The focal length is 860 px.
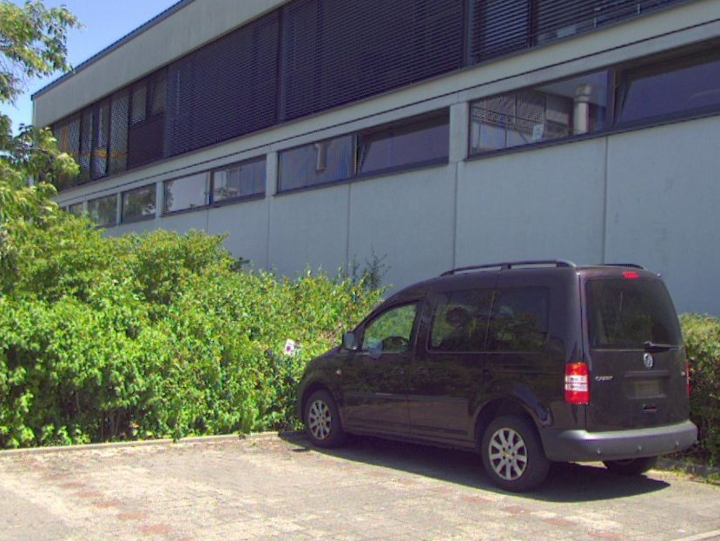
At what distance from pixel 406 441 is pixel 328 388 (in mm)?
1010

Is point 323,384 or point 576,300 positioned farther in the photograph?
point 323,384

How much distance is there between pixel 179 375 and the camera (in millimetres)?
9530

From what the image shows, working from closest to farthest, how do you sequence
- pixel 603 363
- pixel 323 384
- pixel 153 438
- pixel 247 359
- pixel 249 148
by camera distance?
1. pixel 603 363
2. pixel 153 438
3. pixel 323 384
4. pixel 247 359
5. pixel 249 148

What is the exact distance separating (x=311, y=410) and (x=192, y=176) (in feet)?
52.4

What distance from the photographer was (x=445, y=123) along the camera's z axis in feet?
48.4

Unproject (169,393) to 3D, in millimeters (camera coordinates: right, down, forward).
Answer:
(-2117, 1315, 9310)

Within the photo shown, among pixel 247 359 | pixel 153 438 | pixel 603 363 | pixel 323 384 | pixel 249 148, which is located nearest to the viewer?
pixel 603 363

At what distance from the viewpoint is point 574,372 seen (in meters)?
6.96

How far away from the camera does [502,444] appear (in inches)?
286

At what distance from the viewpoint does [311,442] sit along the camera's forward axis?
9227 mm

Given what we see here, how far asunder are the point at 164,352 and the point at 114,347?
29.7 inches

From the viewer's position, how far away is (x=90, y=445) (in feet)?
26.9

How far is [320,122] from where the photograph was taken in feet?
57.6

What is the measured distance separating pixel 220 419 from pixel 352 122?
337 inches

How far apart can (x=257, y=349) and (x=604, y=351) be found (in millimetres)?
4737

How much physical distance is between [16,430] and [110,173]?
18796 millimetres

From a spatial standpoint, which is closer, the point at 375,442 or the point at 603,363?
the point at 603,363

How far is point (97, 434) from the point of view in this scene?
30.1ft

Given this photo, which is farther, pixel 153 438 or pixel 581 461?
pixel 153 438

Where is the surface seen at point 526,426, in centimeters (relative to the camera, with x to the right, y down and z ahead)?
(134, 123, 711)

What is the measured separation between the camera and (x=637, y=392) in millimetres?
7211

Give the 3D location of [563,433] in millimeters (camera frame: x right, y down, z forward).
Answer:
(1559, 1221, 6815)
